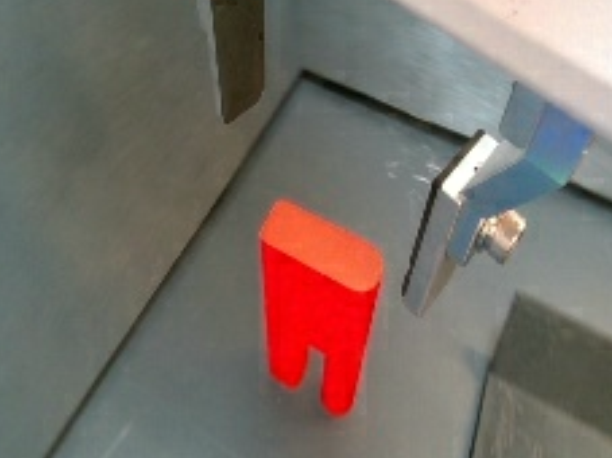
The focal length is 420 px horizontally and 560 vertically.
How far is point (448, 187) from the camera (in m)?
0.109
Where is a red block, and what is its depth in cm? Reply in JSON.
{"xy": [322, 281], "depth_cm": 17.5}
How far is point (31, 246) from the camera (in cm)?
23.2
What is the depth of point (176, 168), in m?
0.294
